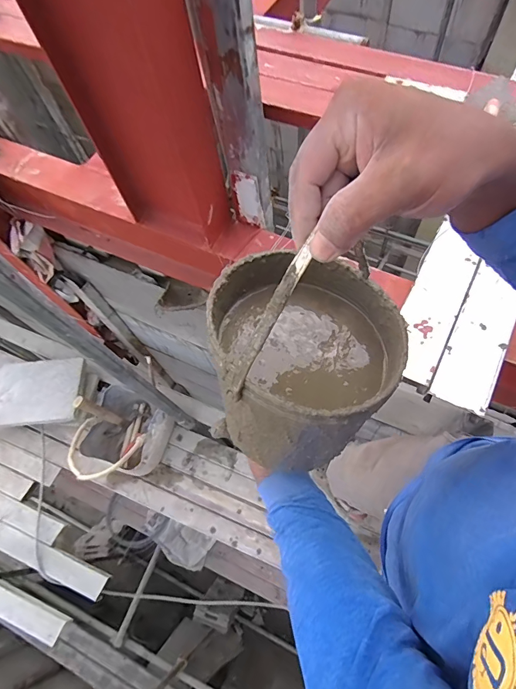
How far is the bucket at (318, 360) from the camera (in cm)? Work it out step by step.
Opposite edges: (302, 247), (302, 472)
Physical size ≈ 18.5 cm
Apparent size = 472 - 247 = 225 px
Focal length ≈ 380 px
Depth = focal length * physical size / apparent size = 380 * 18.5 / 225 = 31.2 cm
